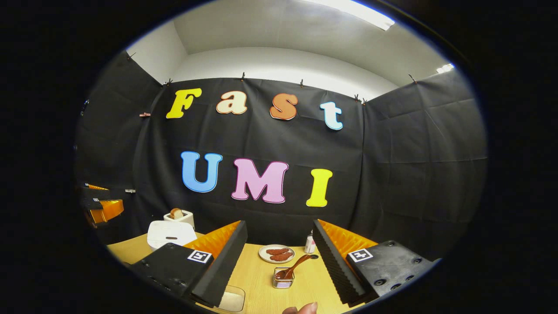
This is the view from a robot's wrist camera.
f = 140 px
i need the depth for the spot at pixel 301,179 911 mm
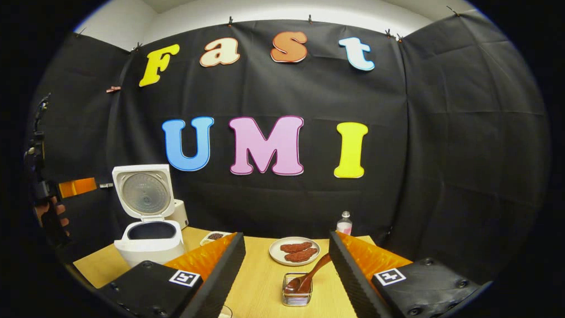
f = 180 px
i need the depth for the small bottle at 343,224 595 mm
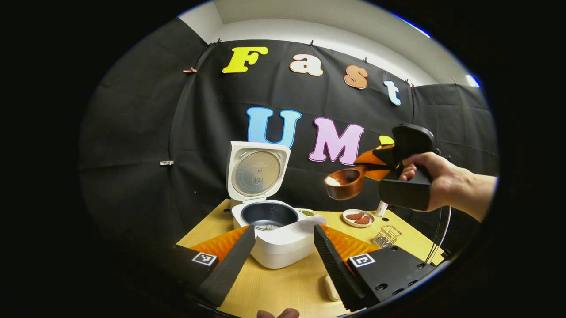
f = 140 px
i need the depth for the spot at pixel 352,206 884 mm
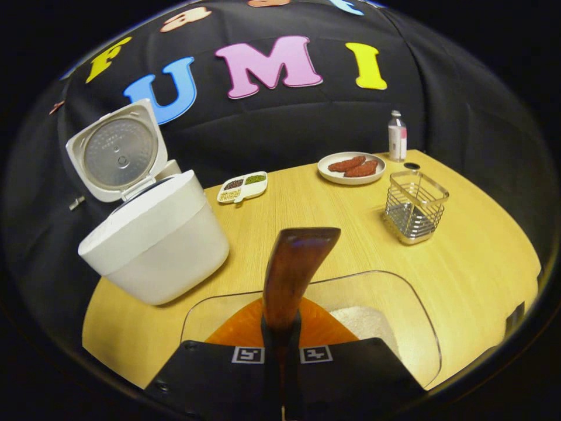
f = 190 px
i need the depth for the spot at pixel 304,218 375 mm
